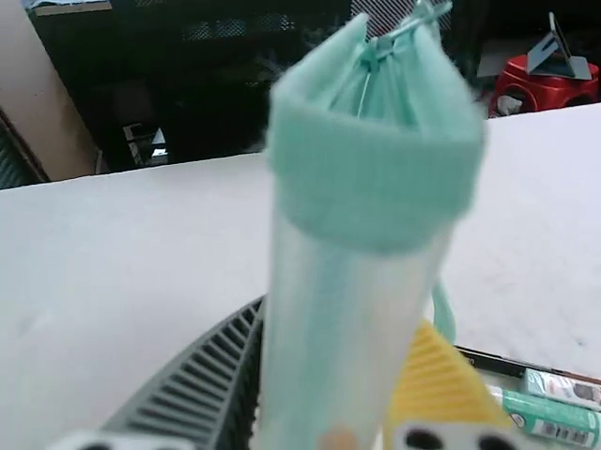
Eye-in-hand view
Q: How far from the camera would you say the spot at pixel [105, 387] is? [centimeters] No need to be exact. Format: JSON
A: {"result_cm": 27}
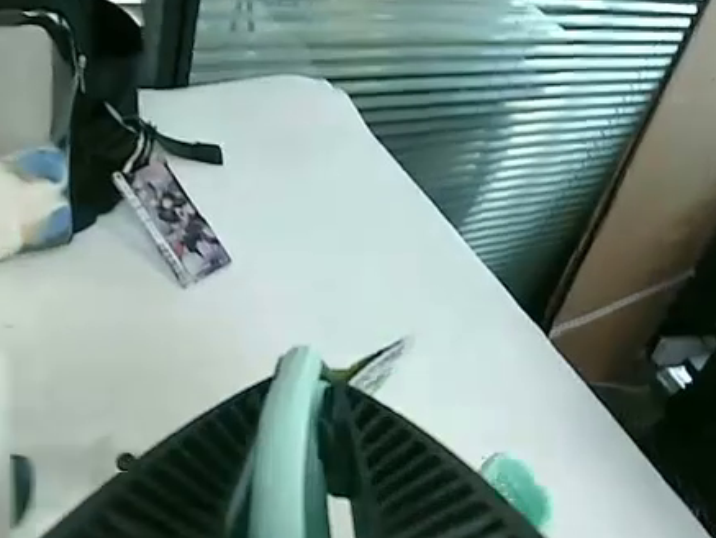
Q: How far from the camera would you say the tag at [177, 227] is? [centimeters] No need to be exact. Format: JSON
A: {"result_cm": 56}
